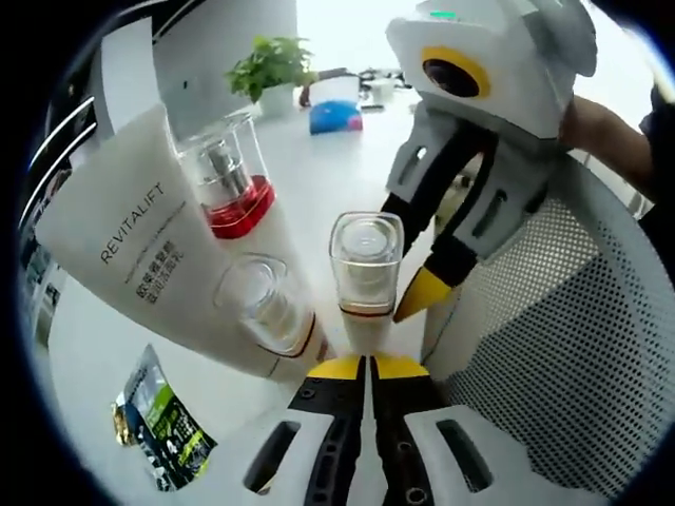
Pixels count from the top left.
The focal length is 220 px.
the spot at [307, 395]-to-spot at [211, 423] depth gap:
5.3 centimetres.
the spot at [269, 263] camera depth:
8.2 centimetres.
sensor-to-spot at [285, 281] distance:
8.3 centimetres.
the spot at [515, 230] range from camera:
8.5 centimetres.
